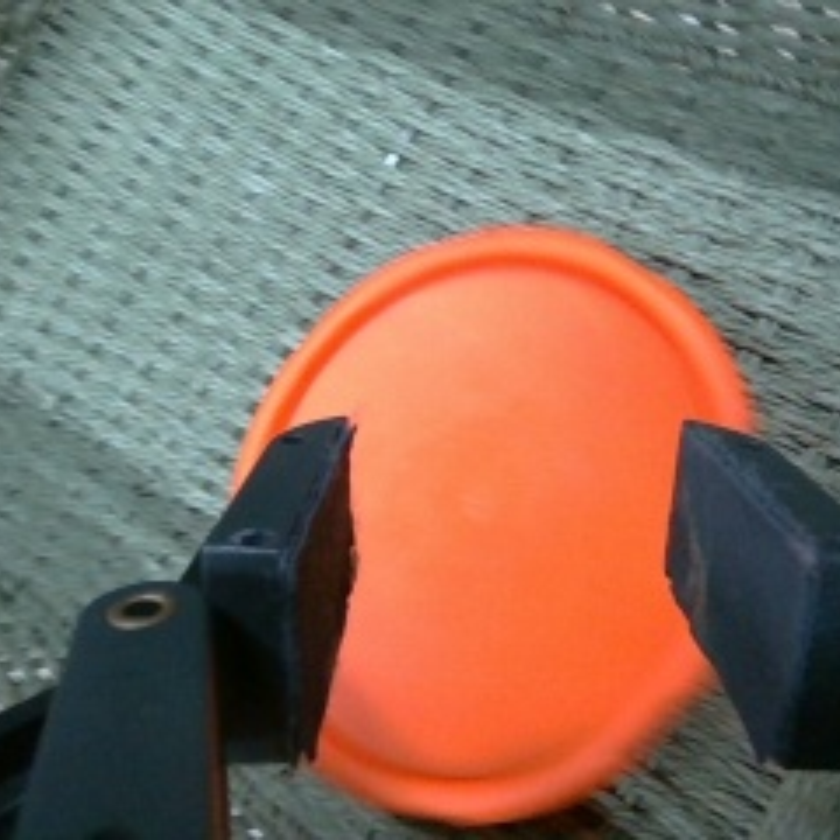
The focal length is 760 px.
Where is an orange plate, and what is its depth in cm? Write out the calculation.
Pixel: (516, 362)
Edge pixels: (441, 246), (588, 794)
Size in pixels = sqrt((588 - 441)**2 + (794 - 246)**2) = 567 px
Real size ~ 14.5 cm
Distance from the camera = focal length * real size / size in pixels = 760 * 14.5 / 567 = 19.4 cm
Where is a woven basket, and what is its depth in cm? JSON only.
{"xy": [47, 211], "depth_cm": 29.9}
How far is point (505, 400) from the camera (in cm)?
20.4
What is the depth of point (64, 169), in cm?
30.1
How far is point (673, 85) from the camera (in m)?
0.226
